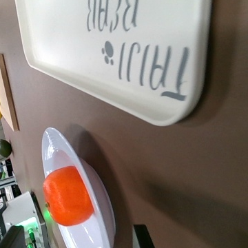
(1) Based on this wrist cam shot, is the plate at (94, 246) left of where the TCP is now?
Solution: no
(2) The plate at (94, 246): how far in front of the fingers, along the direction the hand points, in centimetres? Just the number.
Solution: 17.9
